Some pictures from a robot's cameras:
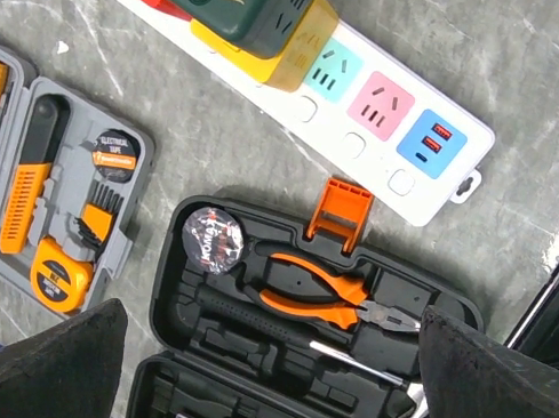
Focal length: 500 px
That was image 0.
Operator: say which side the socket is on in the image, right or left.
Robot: right
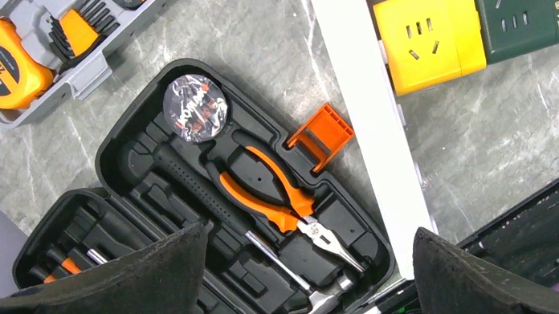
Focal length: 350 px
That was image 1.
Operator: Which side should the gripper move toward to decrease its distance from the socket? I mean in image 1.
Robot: right
